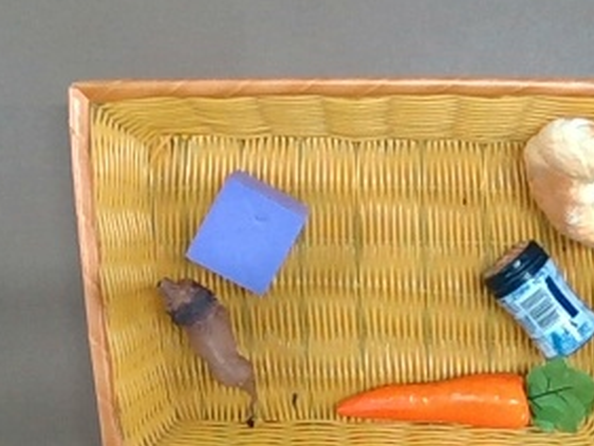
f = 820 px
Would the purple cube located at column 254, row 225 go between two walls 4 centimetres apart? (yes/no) no
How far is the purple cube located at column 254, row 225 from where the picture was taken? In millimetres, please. 547
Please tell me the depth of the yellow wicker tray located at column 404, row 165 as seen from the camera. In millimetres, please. 597
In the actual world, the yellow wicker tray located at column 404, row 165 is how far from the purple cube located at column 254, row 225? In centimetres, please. 12.4
